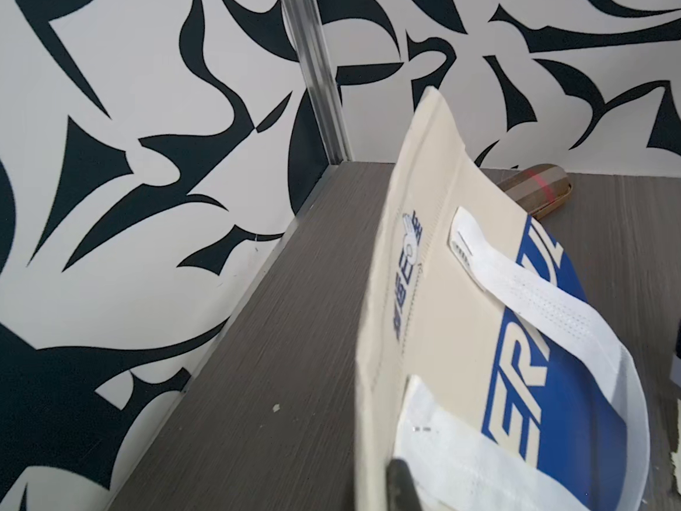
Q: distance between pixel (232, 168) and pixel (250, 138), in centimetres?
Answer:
It's about 4.9 cm.
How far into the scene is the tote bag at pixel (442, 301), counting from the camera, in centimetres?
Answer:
15.9 cm from the camera.
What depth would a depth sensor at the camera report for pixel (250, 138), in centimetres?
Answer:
51.0 cm, roughly.
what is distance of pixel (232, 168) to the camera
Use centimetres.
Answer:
It's about 48.8 cm away.
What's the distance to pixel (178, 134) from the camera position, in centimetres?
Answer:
Roughly 41.6 cm from the viewpoint.
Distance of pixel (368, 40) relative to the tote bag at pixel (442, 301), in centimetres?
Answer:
The distance is about 50.3 cm.
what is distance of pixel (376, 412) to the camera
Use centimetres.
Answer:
Around 8.5 cm.
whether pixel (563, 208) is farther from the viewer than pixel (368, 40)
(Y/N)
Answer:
N.
